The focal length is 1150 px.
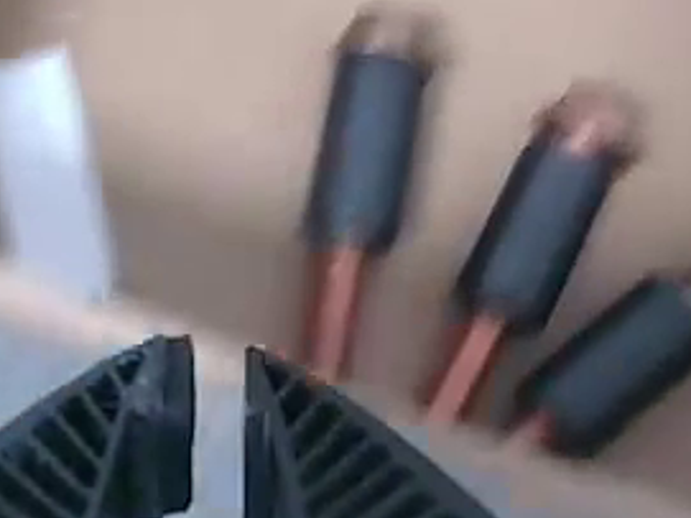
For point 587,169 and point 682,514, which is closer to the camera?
point 682,514

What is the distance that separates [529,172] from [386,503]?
0.413 ft

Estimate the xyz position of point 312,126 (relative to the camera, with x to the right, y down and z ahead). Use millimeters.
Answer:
(-7, -27, 231)

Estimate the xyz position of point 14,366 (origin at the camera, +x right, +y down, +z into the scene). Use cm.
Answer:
(-6.1, 2.0, 21.2)

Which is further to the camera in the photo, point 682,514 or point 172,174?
point 172,174

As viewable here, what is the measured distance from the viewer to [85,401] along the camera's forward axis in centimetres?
11.6

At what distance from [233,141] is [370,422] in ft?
0.392

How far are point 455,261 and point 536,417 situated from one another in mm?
33

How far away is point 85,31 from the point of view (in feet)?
0.752

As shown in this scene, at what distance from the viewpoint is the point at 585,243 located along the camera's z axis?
0.762 feet

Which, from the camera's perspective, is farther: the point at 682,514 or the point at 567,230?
the point at 567,230

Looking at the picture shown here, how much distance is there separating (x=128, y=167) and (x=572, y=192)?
0.085 metres

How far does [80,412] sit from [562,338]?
5.20 inches

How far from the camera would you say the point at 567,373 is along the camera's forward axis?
0.705 ft

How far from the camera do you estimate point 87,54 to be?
0.750ft

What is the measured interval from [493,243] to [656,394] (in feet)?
0.128

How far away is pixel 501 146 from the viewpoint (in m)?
0.234

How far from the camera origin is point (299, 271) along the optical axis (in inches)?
8.87

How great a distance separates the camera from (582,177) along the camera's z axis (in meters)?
0.221

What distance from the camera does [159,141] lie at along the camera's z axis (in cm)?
22.7

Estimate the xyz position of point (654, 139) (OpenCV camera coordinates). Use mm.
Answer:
(62, -24, 238)
